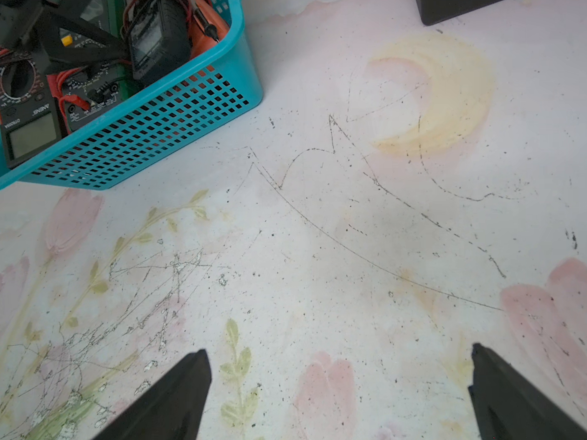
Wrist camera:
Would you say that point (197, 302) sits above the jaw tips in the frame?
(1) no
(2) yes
(2) yes
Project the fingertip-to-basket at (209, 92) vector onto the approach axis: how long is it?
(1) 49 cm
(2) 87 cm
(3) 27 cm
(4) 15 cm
(3) 27 cm
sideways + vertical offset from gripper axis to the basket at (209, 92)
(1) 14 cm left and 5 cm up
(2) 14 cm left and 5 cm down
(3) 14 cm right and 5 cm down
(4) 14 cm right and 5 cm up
(1) 14 cm left and 5 cm up
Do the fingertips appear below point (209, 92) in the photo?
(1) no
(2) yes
(2) yes
